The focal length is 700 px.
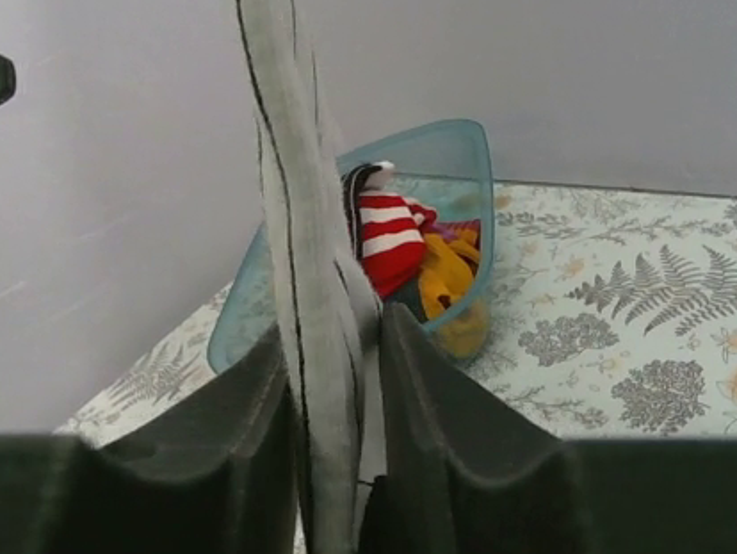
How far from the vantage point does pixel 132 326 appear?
0.827m

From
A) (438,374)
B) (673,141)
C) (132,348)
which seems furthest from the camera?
(132,348)

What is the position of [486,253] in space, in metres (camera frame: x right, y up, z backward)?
(0.087, 0.017, -0.518)

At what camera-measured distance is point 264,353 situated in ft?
0.371

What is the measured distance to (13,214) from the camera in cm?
72.8

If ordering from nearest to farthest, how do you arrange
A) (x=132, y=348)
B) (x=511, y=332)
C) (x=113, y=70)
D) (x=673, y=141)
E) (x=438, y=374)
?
(x=438, y=374)
(x=511, y=332)
(x=673, y=141)
(x=113, y=70)
(x=132, y=348)

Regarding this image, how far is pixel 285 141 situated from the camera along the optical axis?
92mm

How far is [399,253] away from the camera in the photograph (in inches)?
21.53

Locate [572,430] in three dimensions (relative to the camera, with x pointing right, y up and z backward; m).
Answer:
(0.130, -0.097, -0.456)

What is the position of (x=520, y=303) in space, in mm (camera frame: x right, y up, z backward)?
(125, -21, -579)

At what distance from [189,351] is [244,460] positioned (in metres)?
0.712

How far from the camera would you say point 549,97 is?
67.2 centimetres

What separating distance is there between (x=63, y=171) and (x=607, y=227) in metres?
0.566

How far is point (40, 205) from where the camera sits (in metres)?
0.744

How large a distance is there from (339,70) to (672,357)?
57.7 cm

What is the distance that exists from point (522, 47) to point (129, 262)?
498 mm

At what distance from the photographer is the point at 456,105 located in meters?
0.772

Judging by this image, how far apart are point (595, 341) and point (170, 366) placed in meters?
0.450

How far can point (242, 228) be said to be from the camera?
0.897 metres

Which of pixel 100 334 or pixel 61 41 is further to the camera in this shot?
pixel 100 334

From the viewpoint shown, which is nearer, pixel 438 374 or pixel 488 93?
pixel 438 374

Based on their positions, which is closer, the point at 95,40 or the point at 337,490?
the point at 337,490

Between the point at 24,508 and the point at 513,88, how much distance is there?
713 mm
